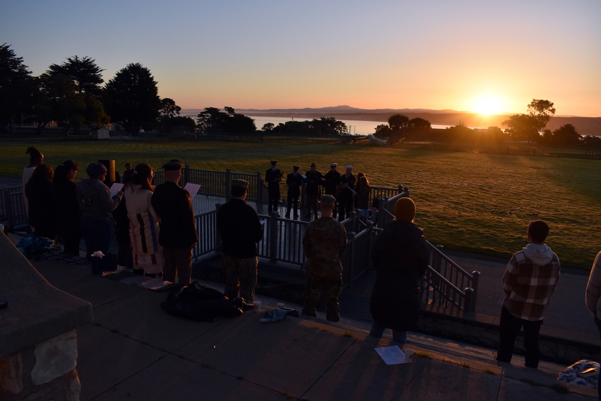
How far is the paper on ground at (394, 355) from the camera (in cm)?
422.5
